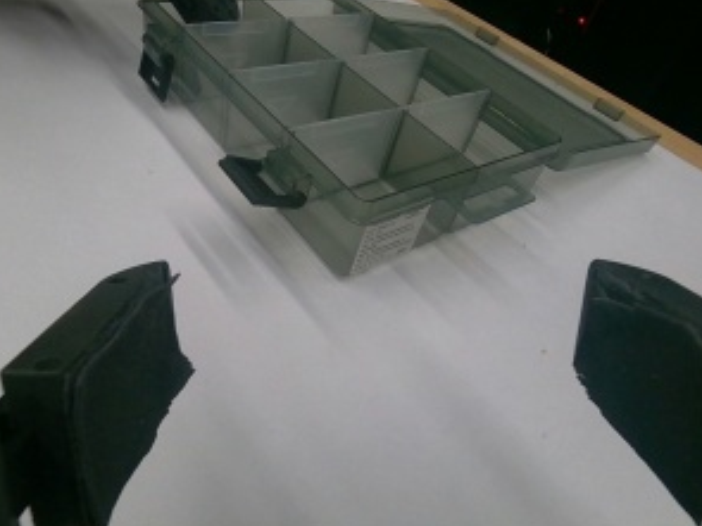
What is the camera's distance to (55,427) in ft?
0.197

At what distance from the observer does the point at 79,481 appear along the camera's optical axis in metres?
0.062

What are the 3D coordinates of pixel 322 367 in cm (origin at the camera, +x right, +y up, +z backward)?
(-1.0, -3.6, -17.9)

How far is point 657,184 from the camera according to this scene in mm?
333

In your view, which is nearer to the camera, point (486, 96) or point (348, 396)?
point (348, 396)

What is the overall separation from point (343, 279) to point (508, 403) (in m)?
0.077

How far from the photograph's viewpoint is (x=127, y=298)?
77mm

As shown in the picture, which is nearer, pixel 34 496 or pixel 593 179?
pixel 34 496

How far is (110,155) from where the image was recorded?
0.752 feet

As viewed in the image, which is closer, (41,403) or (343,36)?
(41,403)

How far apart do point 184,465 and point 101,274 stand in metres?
0.078

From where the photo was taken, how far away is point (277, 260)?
0.685 feet

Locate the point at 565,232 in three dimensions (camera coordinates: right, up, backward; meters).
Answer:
(0.110, 0.016, -0.271)

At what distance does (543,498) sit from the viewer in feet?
0.542

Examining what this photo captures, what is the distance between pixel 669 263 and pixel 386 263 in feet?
0.520

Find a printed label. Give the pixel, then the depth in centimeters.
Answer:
(393, 241), 21.0 centimeters

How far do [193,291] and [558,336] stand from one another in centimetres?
14.7

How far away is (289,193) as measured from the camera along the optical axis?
0.642ft
